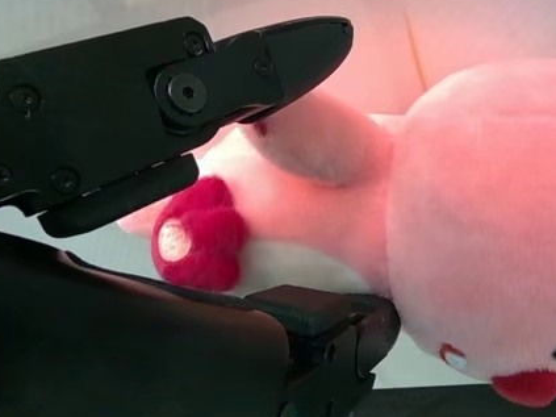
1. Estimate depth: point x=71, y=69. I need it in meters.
0.075
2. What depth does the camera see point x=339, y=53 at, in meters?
0.114
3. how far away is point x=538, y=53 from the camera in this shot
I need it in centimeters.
17.8
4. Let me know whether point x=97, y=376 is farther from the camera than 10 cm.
no
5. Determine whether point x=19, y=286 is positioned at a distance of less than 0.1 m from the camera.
yes
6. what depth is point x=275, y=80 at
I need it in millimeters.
100
